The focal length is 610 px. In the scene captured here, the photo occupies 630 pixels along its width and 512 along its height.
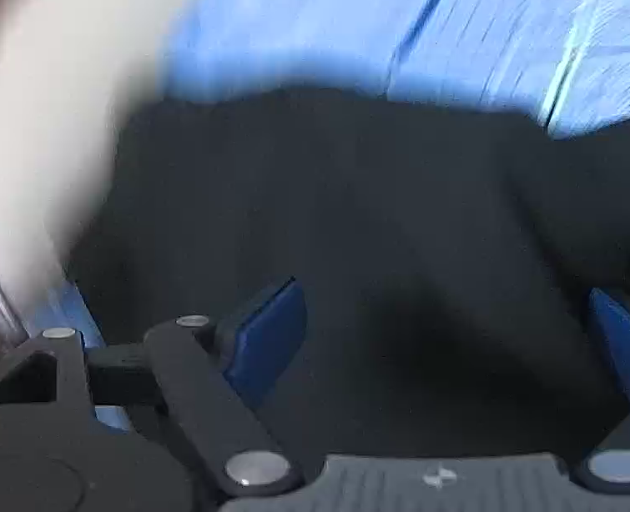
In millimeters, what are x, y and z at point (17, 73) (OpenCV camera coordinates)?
(-302, -163, 563)

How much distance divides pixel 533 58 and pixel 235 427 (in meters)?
0.24

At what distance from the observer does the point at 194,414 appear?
0.251 ft

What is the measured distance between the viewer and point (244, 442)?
0.07 metres

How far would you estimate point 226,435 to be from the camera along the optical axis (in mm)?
72

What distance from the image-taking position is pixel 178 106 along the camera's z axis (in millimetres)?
377

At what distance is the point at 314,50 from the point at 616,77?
22.7cm

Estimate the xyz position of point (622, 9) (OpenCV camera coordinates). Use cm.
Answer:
(12.9, -10.3, 23.1)

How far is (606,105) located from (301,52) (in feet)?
0.81

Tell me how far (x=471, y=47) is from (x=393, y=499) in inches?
10.71

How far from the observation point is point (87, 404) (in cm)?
7.8

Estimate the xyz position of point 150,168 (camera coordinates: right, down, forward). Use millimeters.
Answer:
(-101, -50, 377)

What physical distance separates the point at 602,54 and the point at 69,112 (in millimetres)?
470

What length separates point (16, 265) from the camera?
0.53 metres

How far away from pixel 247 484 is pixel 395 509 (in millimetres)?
15

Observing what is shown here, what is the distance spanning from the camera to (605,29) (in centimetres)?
23.4

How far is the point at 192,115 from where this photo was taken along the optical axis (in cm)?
36.0

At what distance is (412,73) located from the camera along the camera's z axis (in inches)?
12.29
